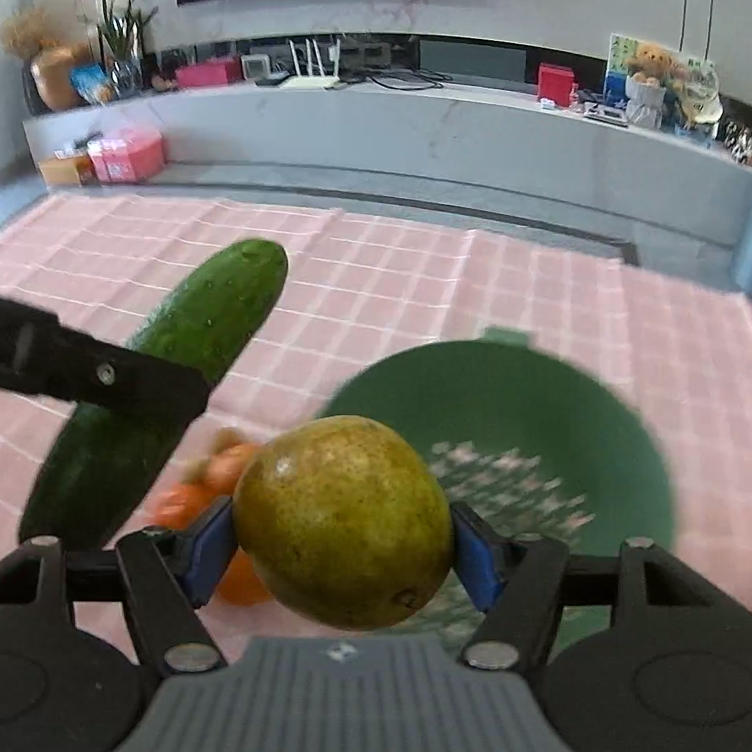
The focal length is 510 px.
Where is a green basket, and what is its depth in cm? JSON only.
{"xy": [522, 406], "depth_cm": 32.3}
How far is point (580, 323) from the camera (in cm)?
45.2
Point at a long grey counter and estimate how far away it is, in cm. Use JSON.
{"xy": [420, 126], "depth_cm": 154.0}
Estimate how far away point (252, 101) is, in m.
1.658
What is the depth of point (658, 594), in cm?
7.1
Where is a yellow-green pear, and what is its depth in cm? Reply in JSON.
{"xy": [344, 518], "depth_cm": 11.0}
